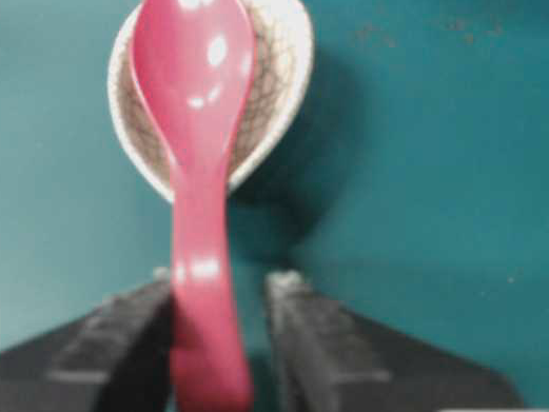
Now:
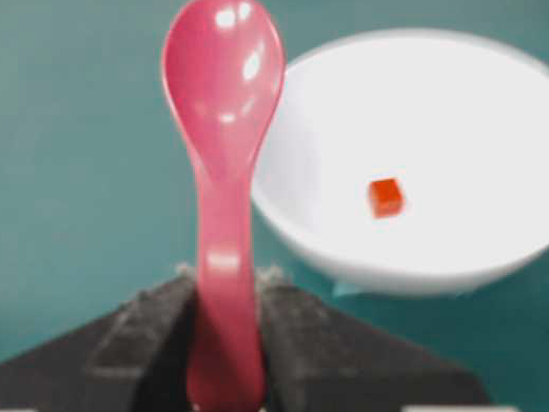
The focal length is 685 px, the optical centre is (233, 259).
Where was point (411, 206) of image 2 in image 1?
out of view
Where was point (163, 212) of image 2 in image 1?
out of view
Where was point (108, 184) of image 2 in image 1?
out of view
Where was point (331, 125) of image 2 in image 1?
out of view
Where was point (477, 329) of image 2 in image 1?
out of view
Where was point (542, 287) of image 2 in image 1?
out of view
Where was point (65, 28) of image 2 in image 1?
out of view
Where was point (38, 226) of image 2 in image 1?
out of view
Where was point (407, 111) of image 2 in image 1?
out of view
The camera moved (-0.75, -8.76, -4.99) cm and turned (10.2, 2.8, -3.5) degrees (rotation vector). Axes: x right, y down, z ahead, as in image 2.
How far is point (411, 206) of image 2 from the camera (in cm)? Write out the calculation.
Match in image 1: out of view, so can't triangulate
Depth ≈ 36.3 cm
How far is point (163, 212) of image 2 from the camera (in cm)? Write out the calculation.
Match in image 1: out of view, so can't triangulate
Depth ≈ 39.0 cm
